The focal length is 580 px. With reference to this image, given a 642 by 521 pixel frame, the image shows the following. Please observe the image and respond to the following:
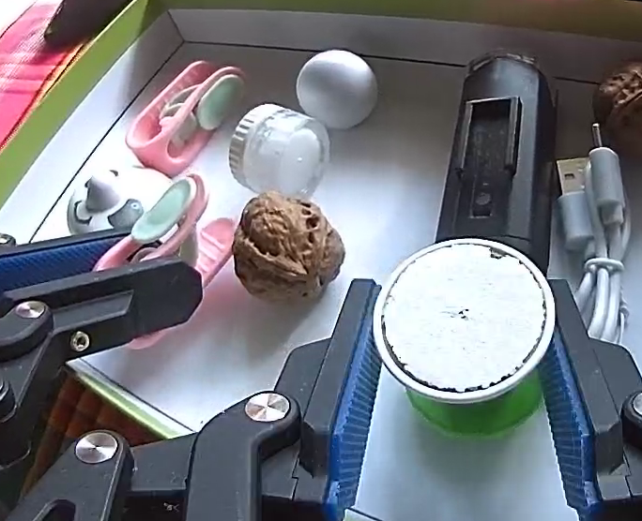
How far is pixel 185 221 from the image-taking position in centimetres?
15.2

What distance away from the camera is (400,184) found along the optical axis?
0.552 ft

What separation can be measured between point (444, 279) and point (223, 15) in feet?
0.543

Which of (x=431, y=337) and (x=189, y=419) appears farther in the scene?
(x=189, y=419)

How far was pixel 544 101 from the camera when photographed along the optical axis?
14.2 cm

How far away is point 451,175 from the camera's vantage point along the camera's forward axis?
0.469 ft

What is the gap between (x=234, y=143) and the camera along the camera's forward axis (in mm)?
165

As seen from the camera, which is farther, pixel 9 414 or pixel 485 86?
pixel 485 86

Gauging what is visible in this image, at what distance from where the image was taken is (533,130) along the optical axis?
13.6 centimetres

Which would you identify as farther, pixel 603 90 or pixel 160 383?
pixel 160 383

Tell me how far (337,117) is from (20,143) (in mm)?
124

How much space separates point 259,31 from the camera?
0.219 meters

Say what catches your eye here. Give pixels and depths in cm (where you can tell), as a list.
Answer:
- white lid [462, 320]: 10.4 cm
- cable [593, 235]

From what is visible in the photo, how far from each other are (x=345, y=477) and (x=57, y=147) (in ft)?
0.608

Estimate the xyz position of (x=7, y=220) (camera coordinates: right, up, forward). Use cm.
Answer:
(-12.3, 0.9, 20.1)

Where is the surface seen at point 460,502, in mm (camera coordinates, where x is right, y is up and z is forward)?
(28, -55, 119)

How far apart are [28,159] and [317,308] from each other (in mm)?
132

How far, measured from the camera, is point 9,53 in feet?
1.093
